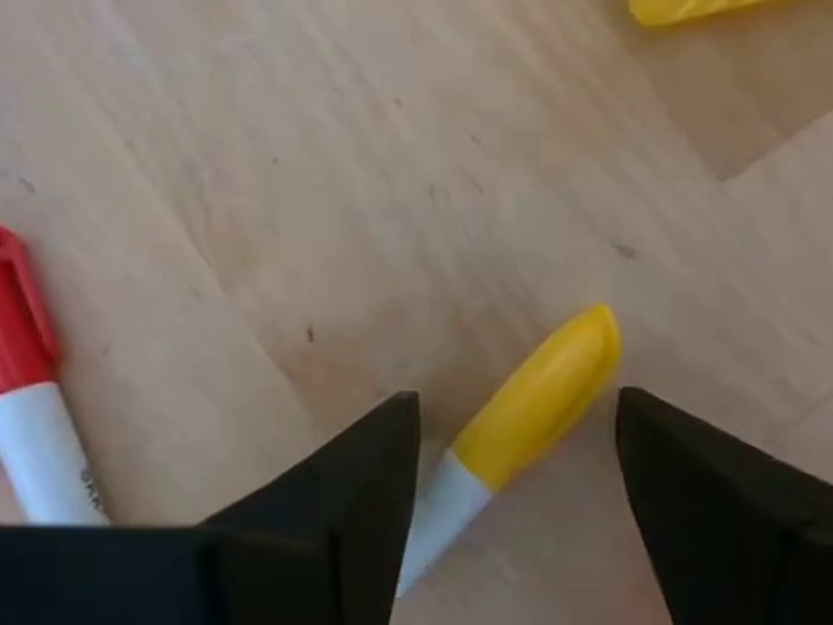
> If the image were rotated 180 degrees, which side of the red-capped marker at pixel column 2, row 361 would the yellow-capped marker at pixel column 530, row 408 be on, right or left?
left
> To keep a tool well away from the yellow-capped marker at pixel column 530, row 408, on which side of the red-capped marker at pixel column 2, row 361 should it wait, left or right in the image?
left
